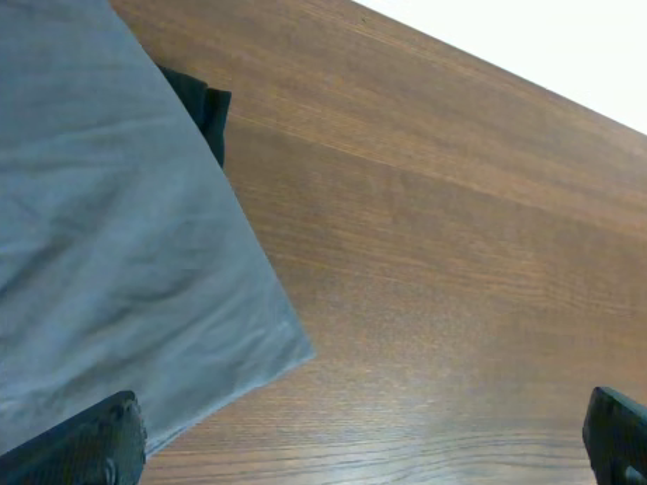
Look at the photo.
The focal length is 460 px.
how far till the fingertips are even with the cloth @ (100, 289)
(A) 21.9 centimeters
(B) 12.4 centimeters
B
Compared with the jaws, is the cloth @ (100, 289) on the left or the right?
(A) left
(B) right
A
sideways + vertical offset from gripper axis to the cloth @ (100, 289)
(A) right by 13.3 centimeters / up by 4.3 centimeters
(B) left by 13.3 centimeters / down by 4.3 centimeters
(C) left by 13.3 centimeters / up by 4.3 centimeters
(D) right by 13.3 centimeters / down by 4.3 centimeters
B
